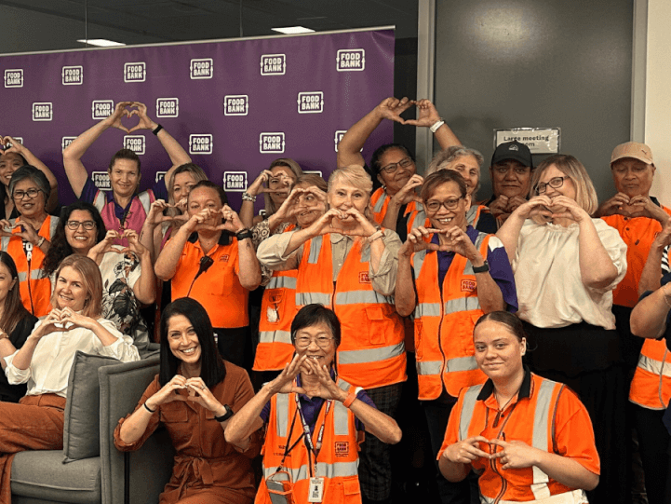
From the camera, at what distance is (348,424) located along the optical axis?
11.3 ft

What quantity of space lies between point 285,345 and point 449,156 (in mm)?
1038

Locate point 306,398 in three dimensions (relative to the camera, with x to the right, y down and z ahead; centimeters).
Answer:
(-10, 51, 348)

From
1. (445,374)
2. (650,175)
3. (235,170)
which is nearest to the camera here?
(445,374)

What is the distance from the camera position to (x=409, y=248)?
368cm

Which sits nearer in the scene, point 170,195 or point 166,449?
point 166,449

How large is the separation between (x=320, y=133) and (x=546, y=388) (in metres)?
2.56

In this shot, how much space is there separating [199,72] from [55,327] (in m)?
2.26

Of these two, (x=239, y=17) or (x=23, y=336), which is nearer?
(x=23, y=336)

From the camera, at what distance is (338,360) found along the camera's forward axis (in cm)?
387

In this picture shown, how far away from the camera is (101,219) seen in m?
4.72

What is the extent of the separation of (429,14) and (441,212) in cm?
199

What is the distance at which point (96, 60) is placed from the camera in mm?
5886

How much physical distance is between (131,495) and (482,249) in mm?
1599

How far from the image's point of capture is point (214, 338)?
3694 mm

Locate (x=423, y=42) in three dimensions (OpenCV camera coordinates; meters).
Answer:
(0.46, -1.10, 5.34)

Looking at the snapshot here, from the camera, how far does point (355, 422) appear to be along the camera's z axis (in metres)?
3.47

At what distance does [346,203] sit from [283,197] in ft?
2.90

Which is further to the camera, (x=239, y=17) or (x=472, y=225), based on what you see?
(x=239, y=17)

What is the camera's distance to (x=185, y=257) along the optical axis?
4.29 meters

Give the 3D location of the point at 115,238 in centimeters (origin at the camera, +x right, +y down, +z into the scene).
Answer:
(-102, -6, 455)

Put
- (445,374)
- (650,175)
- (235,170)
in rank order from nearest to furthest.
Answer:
1. (445,374)
2. (650,175)
3. (235,170)

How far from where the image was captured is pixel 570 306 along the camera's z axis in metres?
3.72
